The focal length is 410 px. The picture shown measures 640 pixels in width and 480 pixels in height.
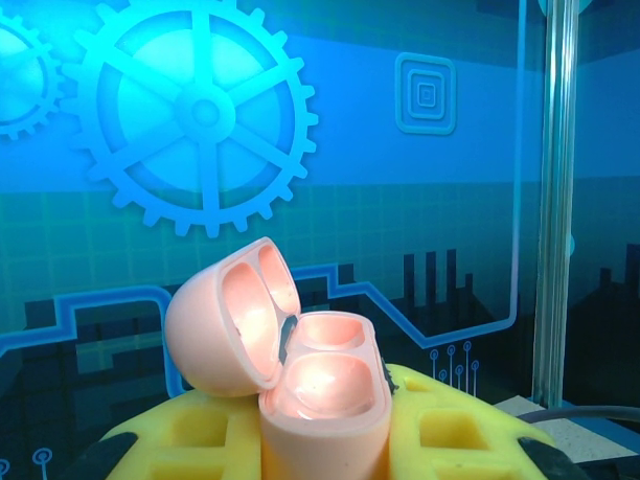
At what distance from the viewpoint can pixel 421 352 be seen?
2.137ft

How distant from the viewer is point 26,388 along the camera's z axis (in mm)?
417

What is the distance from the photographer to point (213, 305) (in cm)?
6.1

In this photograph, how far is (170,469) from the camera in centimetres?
5.6

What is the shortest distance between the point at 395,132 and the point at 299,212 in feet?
0.63

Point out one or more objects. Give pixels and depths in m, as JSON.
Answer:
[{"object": "charging case", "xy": [325, 405], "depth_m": 0.067}]

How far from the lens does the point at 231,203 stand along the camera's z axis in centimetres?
49.9

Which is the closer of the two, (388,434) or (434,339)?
(388,434)

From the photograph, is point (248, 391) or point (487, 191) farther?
point (487, 191)

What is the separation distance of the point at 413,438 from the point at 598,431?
2.651 ft

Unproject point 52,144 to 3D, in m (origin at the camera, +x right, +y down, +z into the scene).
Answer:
(-0.273, -0.097, 0.413)

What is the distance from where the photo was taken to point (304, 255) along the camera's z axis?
548mm

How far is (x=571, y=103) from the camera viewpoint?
2.280ft

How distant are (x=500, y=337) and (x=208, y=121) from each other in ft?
2.00

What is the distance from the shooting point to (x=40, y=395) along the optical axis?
0.42 meters

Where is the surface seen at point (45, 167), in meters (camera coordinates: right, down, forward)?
(-0.280, -0.074, 0.411)

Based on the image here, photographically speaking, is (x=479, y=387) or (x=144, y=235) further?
(x=479, y=387)

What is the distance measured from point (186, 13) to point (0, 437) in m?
0.49
